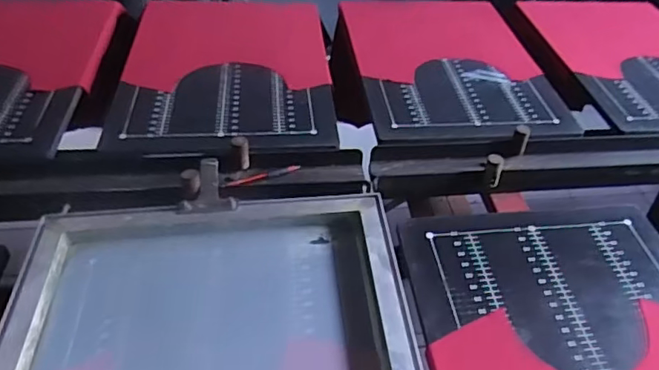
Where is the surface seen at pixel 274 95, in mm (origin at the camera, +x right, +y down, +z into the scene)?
(-101, -168, 1056)

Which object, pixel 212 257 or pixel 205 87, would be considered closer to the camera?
pixel 212 257

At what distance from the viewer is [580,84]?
3.596 feet

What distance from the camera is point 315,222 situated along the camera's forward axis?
782 mm

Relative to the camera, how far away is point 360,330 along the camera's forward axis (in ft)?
2.17

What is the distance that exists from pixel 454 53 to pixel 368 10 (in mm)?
265

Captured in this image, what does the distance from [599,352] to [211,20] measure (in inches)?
39.88

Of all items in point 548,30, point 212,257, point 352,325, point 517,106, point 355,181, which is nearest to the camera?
point 352,325

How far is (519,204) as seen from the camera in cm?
88.0

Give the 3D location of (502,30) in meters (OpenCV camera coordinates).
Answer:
(0.395, -0.353, 1.247)

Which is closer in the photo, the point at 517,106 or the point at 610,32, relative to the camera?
the point at 517,106

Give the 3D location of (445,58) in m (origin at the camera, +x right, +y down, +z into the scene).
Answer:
(0.249, -0.270, 1.175)

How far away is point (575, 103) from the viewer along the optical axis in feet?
3.58

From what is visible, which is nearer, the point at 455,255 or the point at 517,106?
the point at 455,255

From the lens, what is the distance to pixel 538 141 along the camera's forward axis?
98.3 cm

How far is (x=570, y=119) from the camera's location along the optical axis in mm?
1009

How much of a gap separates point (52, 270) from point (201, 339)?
210mm

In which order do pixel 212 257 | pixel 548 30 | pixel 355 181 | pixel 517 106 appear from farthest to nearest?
1. pixel 548 30
2. pixel 517 106
3. pixel 355 181
4. pixel 212 257

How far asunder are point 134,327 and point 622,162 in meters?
0.81

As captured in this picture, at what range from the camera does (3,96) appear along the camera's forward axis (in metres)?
1.04

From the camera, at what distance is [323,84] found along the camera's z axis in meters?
1.10

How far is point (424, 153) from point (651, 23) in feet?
2.83

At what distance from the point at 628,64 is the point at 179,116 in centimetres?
94.4
